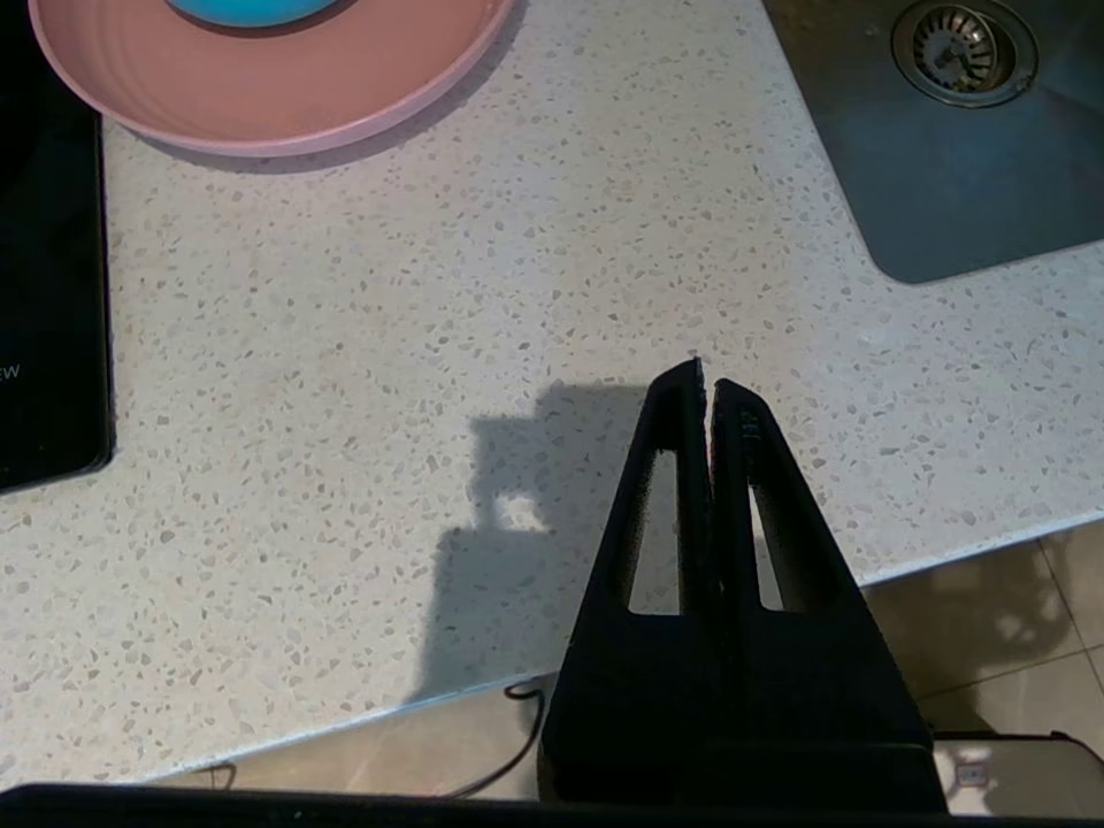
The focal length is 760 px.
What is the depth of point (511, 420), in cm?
25.7
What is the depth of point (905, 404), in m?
0.261
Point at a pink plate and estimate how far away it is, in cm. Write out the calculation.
Position in the image: (290, 90)
Endpoints: (62, 78), (459, 78)
Apparent size = 459 − 62 = 397 px
Physical size ≈ 14.7 cm
Depth = focal length × physical size / apparent size = 760 × 14.7 / 397 = 28.1 cm
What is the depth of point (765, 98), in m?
0.307
